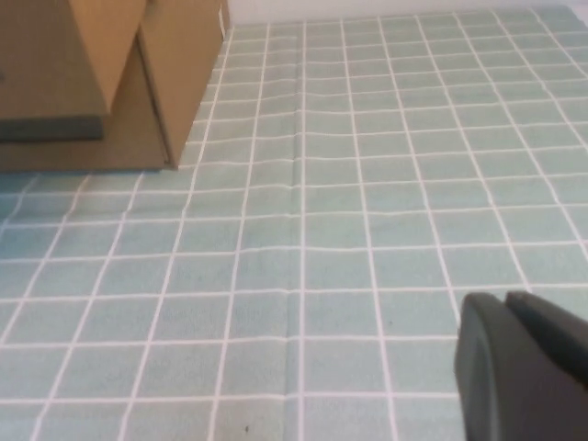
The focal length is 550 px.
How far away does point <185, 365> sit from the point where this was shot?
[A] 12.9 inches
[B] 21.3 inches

A

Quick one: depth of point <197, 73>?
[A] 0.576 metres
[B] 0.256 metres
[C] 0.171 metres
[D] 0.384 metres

A

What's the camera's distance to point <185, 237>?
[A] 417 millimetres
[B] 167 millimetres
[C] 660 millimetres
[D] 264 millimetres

A

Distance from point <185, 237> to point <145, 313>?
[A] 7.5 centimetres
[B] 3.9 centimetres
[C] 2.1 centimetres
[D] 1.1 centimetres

A

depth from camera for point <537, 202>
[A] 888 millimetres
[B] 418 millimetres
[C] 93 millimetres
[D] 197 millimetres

B

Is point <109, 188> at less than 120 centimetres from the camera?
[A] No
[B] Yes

B

